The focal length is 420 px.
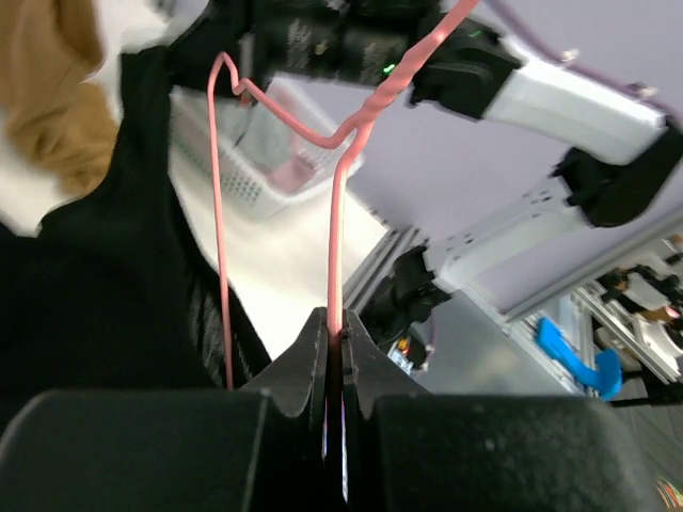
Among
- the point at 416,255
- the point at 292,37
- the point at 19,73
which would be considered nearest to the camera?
the point at 292,37

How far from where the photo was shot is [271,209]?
1.951ft

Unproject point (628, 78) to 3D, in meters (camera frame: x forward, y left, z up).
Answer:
(0.637, -0.441, 0.281)

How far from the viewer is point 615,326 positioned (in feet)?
3.676

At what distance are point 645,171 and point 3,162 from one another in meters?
0.705

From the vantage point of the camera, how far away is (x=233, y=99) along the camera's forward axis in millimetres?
339

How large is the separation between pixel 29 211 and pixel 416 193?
0.674m

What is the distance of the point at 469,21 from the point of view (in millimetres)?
348

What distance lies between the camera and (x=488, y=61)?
12.77 inches

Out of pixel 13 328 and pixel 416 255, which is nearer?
pixel 13 328

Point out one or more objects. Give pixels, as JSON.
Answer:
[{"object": "hanger", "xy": [337, 204]}]

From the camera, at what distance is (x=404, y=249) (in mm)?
854

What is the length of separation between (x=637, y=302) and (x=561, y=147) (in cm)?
65.3

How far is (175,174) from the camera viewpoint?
624 millimetres

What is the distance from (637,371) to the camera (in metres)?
1.168

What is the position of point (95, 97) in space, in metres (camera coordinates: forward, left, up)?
(0.562, 0.338, 0.222)

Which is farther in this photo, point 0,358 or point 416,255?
point 416,255

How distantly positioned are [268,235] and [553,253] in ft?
1.834
